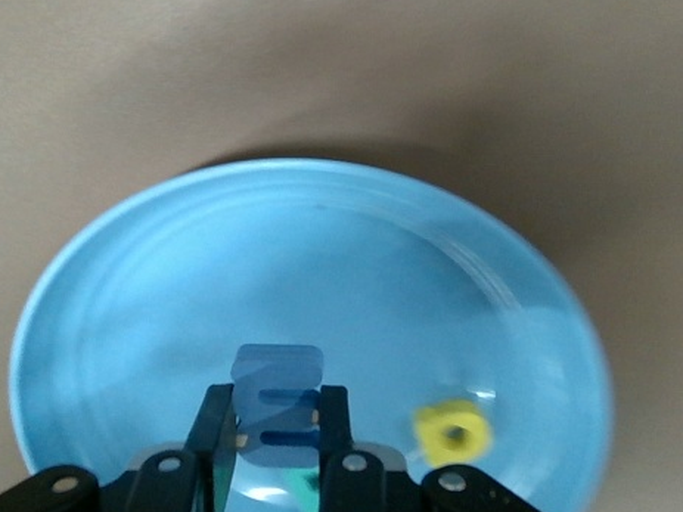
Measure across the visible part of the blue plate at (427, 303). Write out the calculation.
Actual span: about 17.6 cm
Opposite edges: (28, 303), (604, 358)
Apparent span = sqrt((604 - 28)^2 + (358 - 303)^2) = 579 px
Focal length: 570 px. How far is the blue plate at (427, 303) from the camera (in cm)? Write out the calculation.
Distance = focal length * actual span / apparent span = 570 * 17.6 / 579 = 17.3 cm
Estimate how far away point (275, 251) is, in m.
0.188
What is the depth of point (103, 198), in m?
0.192
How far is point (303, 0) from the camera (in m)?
0.166
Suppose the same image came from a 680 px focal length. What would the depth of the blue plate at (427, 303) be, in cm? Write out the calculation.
Distance = focal length * actual span / apparent span = 680 * 17.6 / 579 = 20.7 cm
